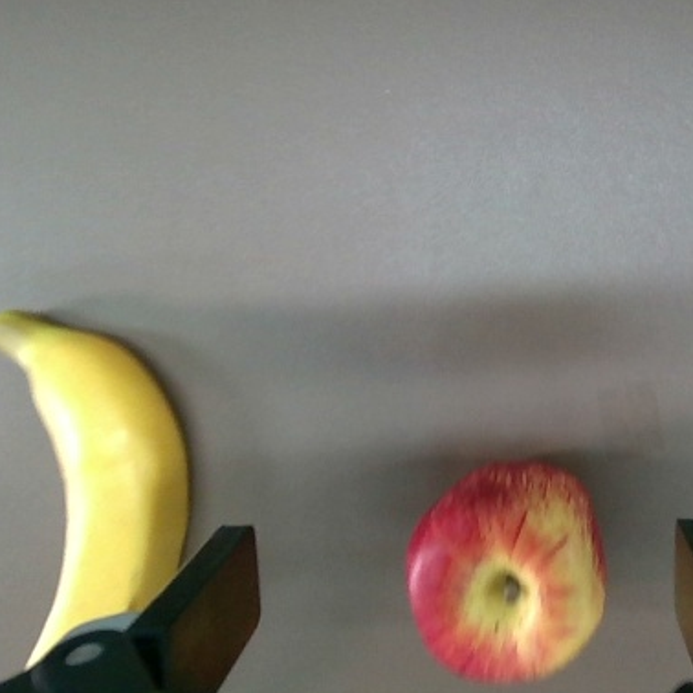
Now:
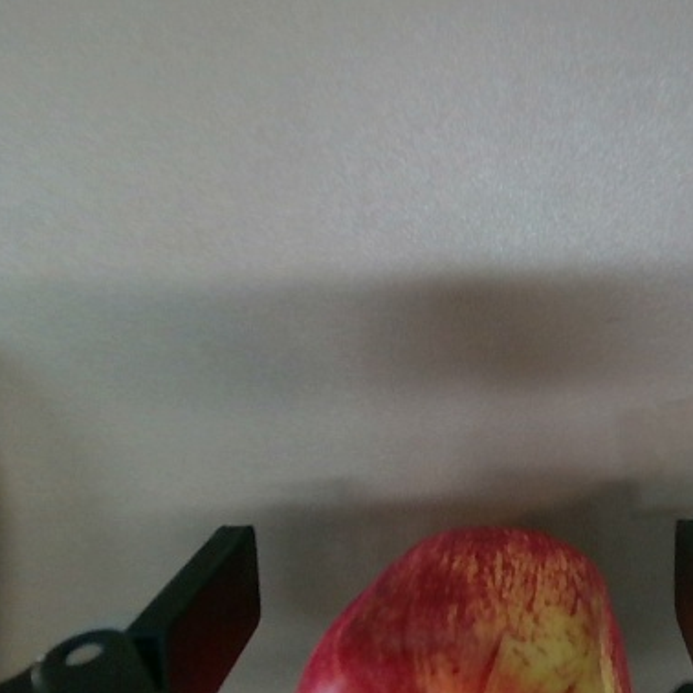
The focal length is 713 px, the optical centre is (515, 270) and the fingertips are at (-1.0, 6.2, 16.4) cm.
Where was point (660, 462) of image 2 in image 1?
[627, 425]
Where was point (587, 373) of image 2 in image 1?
[580, 365]
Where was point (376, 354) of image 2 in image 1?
[443, 352]
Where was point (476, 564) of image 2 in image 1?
[511, 477]
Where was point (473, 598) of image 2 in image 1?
[510, 492]
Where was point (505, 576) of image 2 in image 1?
[528, 483]
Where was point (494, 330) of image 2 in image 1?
[519, 336]
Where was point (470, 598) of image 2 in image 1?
[508, 492]
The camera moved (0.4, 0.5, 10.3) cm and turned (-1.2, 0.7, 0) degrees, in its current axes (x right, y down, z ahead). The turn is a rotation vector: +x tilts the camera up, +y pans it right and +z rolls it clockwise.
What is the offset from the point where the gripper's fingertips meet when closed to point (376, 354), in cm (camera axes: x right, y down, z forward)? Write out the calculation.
In image 1: (443, 352)
Lens distortion: small
Without the rotation = (443, 352) rotated by (1.2, -0.7, 0) degrees = (434, 337)
Shift in x = 434 - 376 = 58 px
Pixels from centre = 434 - 515 = -81 px
Depth = (focal length * move right - pixels from centre * move ahead) / shift = (713 * 0.4 - (-81) * 10.3) / 58 = (285.2 - (-834.3)) / 58 = 1119.5 / 58 = 19.3 cm
Right of the camera = (x - centre x) * depth / focal length = (376 - 515) * 19.3 / 713 = -3.8 cm
Down from the camera = (y - centre y) * depth / focal length = (354 - 270) * 19.3 / 713 = 2.3 cm
Offset = (right, down, depth) - fingertips = (-3.8, 2.3, 19.3) - (-1.0, 6.2, 16.4) = (-2.8, -3.9, 2.9) cm
Is that point where the fingertips would close? no
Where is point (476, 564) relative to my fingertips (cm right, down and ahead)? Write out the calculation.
In image 1: (511, 477)
Lens distortion: small
Without the rotation = (511, 477) rotated by (1.2, -0.7, 0) degrees = (502, 461)
Shift in y = 461 - 564 = -103 px
Pixels from centre = 461 - 270 = 191 px
Depth = (focal length * move down - pixels from centre * move ahead) / shift = (713 * 0.5 - 191 * 10.3) / (-103) = (356.5 - 1967.3) / (-103) = -1610.8 / (-103) = 15.6 cm
Right of the camera = (x - centre x) * depth / focal length = (476 - 515) * 15.6 / 713 = -0.9 cm
Down from the camera = (y - centre y) * depth / focal length = (564 - 270) * 15.6 / 713 = 6.4 cm
Offset = (right, down, depth) - fingertips = (-0.9, 6.4, 15.6) - (-1.0, 6.2, 16.4) = (0.1, 0.2, -0.8) cm
Is that point where the fingertips would close? yes
